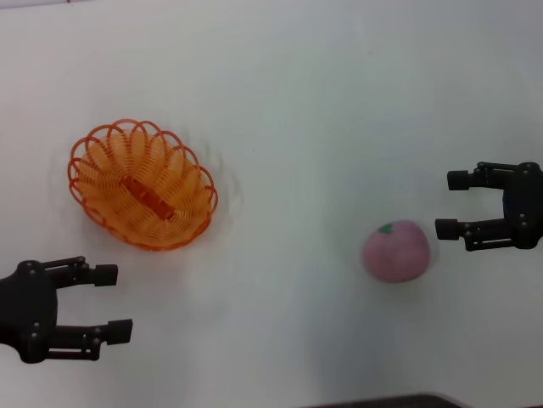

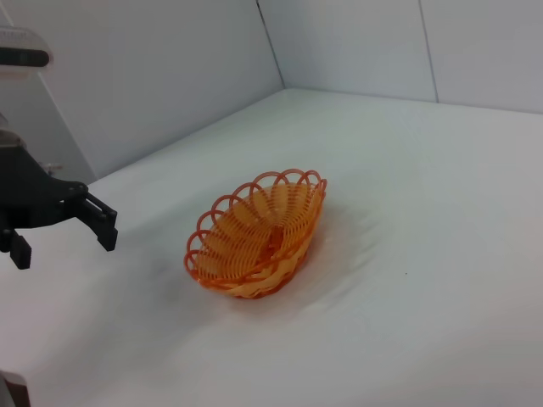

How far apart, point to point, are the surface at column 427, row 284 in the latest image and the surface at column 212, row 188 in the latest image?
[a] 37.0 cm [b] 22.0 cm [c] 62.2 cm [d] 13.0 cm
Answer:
[a]
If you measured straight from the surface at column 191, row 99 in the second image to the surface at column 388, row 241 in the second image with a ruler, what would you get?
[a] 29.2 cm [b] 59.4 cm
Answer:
[b]
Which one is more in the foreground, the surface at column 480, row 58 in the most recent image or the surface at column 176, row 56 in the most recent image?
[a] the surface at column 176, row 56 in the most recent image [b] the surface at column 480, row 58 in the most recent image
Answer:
[b]
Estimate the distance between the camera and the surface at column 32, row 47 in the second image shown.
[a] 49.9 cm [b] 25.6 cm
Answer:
[a]
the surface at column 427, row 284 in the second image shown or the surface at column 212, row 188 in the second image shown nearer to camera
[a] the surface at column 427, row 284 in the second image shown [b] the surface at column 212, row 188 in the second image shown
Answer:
[a]
